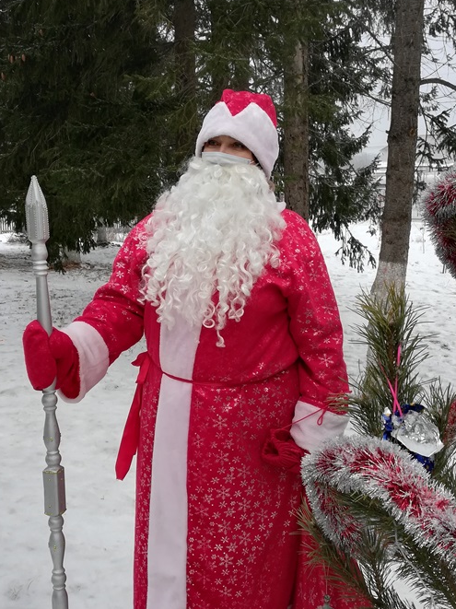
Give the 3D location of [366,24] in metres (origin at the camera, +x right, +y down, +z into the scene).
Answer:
(1.86, -3.77, 7.72)

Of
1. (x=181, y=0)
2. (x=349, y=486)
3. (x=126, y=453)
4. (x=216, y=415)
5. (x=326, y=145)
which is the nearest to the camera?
(x=349, y=486)

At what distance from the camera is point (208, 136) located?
1.97 metres

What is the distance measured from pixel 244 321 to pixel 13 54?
19.1 ft

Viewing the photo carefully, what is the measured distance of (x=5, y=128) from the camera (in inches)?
273

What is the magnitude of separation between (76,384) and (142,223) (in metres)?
0.61

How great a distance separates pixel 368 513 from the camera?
1051 mm

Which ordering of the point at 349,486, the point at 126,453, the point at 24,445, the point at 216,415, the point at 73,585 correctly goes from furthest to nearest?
the point at 24,445 > the point at 73,585 > the point at 126,453 > the point at 216,415 > the point at 349,486

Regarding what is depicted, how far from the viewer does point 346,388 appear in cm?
182

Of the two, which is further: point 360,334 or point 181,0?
point 181,0

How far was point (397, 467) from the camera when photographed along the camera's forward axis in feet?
3.34

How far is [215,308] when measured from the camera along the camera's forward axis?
175 centimetres

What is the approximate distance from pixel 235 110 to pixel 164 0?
3824mm

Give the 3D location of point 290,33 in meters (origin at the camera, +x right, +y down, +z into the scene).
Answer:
(0.52, -2.23, 4.71)

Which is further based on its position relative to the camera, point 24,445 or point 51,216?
point 51,216

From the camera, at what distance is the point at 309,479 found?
47.3 inches

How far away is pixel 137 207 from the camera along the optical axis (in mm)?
6317

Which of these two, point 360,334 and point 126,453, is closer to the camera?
point 360,334

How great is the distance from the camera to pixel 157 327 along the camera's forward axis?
6.19 ft

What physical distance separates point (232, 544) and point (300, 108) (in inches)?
160

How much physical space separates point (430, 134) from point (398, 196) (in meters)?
2.55

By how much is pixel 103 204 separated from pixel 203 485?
4750 millimetres

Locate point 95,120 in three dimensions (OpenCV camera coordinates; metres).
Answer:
(-1.45, -2.02, 6.27)
